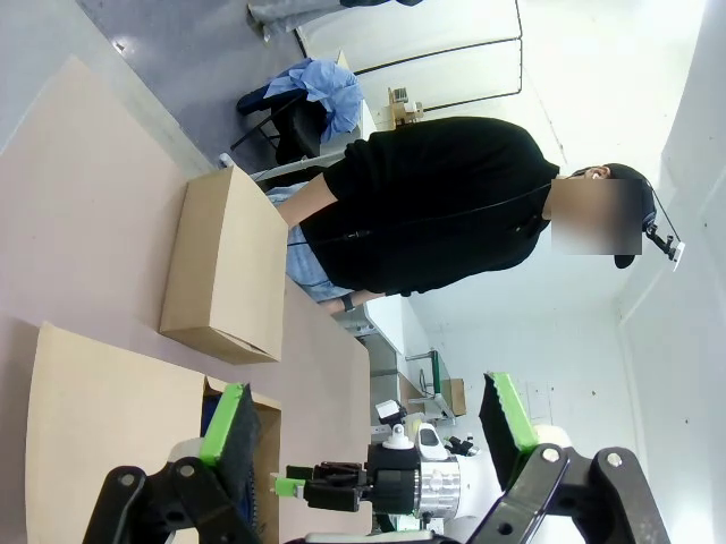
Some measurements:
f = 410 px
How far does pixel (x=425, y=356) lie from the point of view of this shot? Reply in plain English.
2.36 m from the camera.

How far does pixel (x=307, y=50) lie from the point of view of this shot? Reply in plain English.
2.89 m from the camera.

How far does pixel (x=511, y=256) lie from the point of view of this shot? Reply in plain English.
0.91 m from the camera.

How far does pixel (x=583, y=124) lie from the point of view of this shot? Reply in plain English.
2.81 m from the camera.

